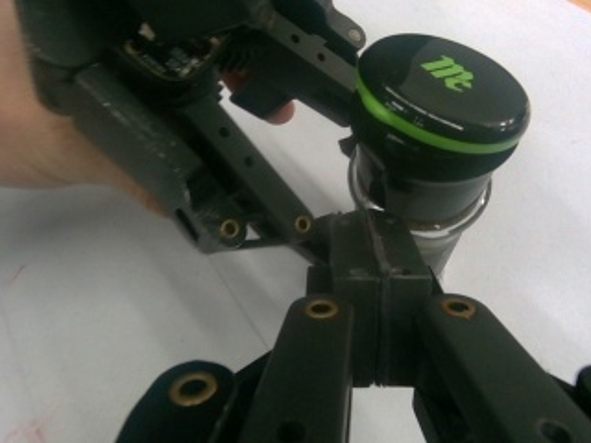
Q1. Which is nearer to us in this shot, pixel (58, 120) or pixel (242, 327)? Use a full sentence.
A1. Of pixel (242, 327) and pixel (58, 120), the one nearer the lens is pixel (58, 120).

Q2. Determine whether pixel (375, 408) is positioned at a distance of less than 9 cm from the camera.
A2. No

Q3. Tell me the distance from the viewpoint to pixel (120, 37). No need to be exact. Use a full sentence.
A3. Seen from the camera, pixel (120, 37) lies at a depth of 9 cm.

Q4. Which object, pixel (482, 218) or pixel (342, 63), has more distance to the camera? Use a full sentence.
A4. Of pixel (482, 218) and pixel (342, 63), the one with the larger depth is pixel (482, 218).

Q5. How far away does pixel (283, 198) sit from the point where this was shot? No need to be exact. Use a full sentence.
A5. Pixel (283, 198) sits 12 cm from the camera.

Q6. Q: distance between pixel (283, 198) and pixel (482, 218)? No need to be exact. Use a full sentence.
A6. The distance of pixel (283, 198) from pixel (482, 218) is about 12 cm.

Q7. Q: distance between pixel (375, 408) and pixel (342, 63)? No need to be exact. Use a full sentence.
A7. Going straight from pixel (375, 408) to pixel (342, 63) covers 13 cm.

